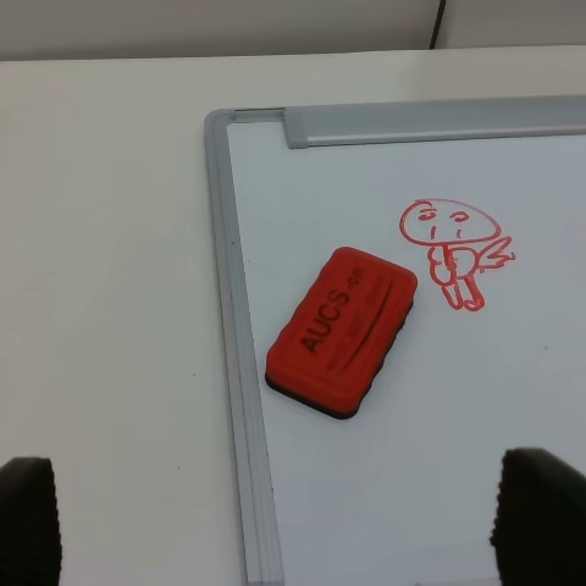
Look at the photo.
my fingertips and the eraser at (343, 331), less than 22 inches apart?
yes

